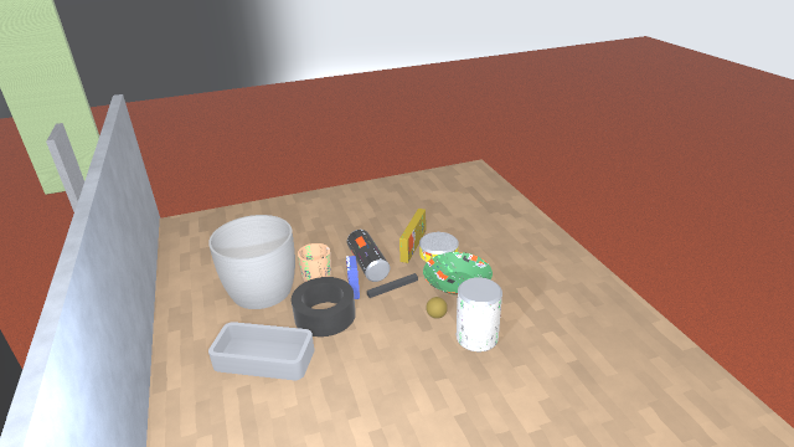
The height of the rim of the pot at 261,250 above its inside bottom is 13 cm.
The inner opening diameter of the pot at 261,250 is 15 cm.
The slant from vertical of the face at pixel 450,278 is 89°.
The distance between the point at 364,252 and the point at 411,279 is 11 cm.
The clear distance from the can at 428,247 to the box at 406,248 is 1 cm.
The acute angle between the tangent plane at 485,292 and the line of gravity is 90°.
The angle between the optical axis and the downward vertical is 58°.
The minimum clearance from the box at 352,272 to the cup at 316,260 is 3 cm.
